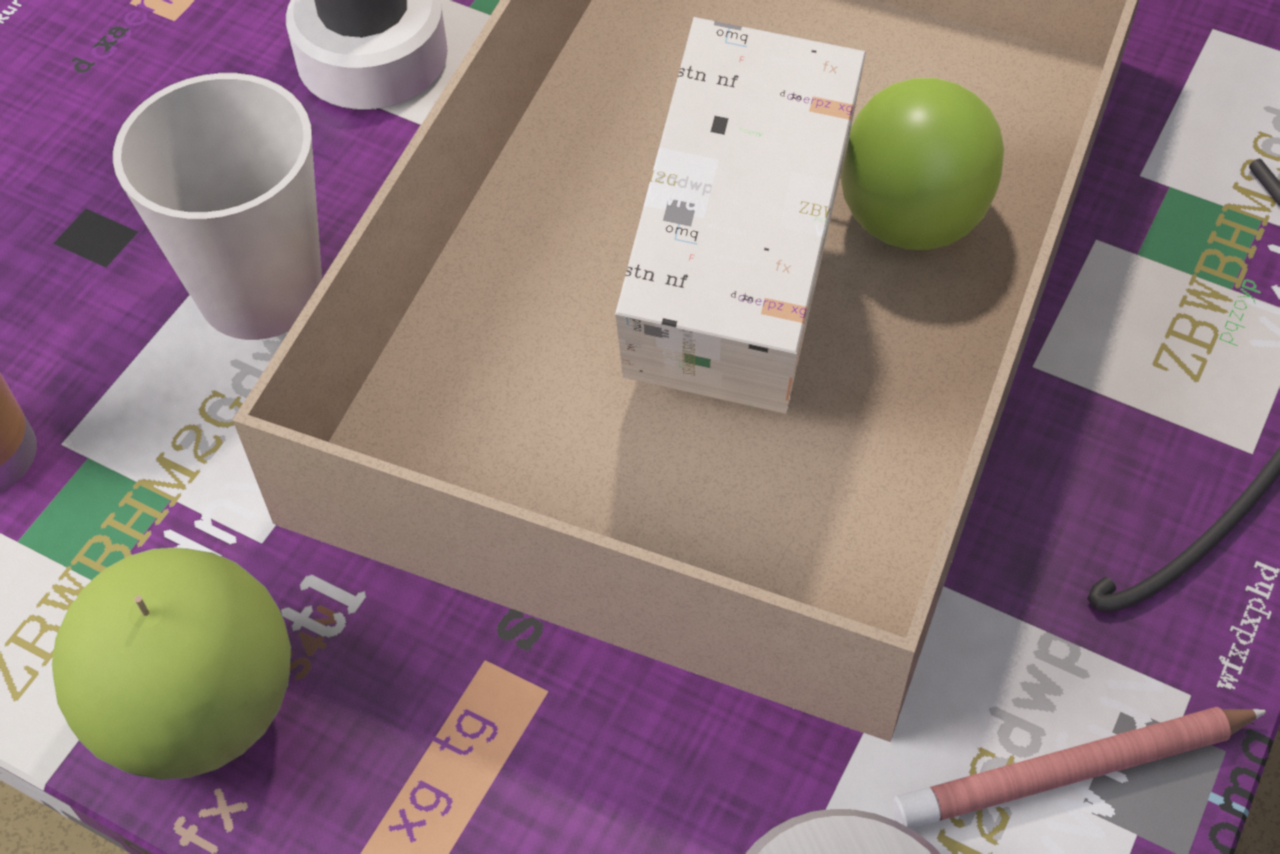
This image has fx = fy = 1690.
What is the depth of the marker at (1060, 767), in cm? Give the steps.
Real size ≈ 14.5 cm
Opposite edges: (895, 814), (1264, 711)
Apparent size = √((1264 - 895)² + (814 - 711)²) = 383 px
Distance = focal length · real size / apparent size = 1690 · 14.5 / 383 = 64.0 cm
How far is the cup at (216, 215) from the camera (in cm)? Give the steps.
Real size ≈ 7.2 cm
Opposite edges: (162, 249), (312, 156)
Apparent size = √((312 - 162)² + (249 - 156)²) = 176 px
Distance = focal length · real size / apparent size = 1690 · 7.2 / 176 = 69.1 cm
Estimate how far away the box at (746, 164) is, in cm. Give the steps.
Real size ≈ 14.4 cm
Opposite edges: (694, 392), (776, 34)
Apparent size = √((776 - 694)² + (392 - 34)²) = 367 px
Distance = focal length · real size / apparent size = 1690 · 14.4 / 367 = 66.3 cm
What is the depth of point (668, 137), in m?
0.65
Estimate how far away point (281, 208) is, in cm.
66.9
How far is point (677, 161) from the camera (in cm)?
64.2
